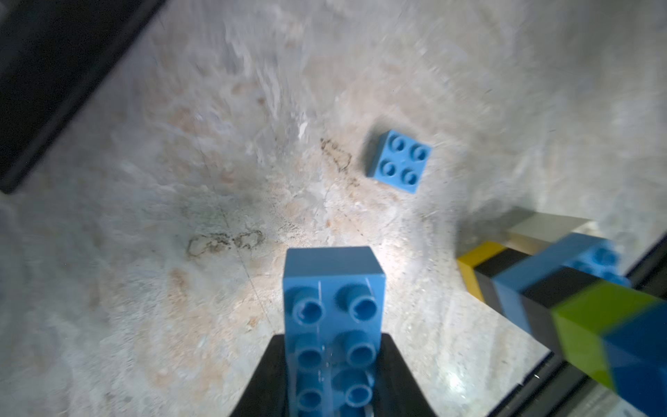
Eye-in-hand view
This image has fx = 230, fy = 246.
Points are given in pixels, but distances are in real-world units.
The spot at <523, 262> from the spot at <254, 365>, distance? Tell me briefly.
Approximately 207mm.
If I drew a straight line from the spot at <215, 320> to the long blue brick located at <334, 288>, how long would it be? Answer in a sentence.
They're about 153mm apart.
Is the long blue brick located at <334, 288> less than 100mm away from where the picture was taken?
yes
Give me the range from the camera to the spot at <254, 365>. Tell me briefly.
Estimated at 185mm.
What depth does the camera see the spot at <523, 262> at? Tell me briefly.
Roughly 154mm from the viewpoint.
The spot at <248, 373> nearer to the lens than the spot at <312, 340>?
no
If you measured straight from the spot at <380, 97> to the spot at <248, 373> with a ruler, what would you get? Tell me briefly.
About 223mm.
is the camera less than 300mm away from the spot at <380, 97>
yes
